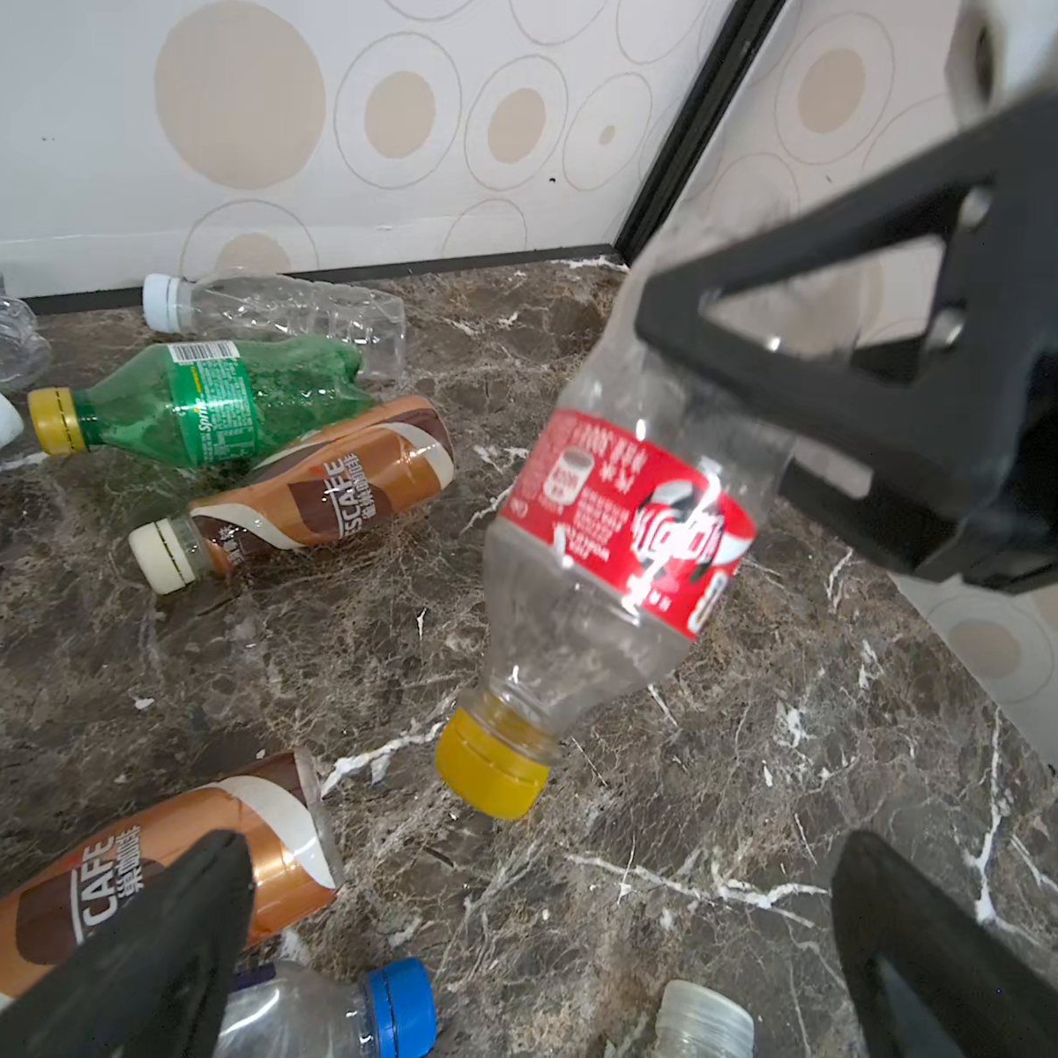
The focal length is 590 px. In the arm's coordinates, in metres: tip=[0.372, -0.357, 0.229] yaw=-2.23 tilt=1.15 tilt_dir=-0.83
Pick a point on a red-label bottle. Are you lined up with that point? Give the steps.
Red-label bottle: at (625, 523)
Spot straight below the gripper: (354, 963)
Gap right in the picture ≈ 0.017 m
Gap up in the picture ≈ 0.064 m
Picture right, in the arm's axes = (cos(yaw), sin(yaw)) = (cos(-2.23), sin(-2.23)) = (-0.612, -0.790)
Picture up, in the arm's axes = (-sin(yaw), cos(yaw)) = (0.790, -0.612)
Move = gap right × picture right + gap up × picture up = 0.017 × (-0.612, -0.790) + 0.064 × (0.790, -0.612) = (0.040, -0.053) m
Target = tip + move = (0.372, -0.357) + (0.040, -0.053) = (0.412, -0.410) m
Length of the move = √(0.040² + (-0.053)²) = 0.066 m
Lined up (within 0.02 m)? 0.066 ≥ 0.02, so no
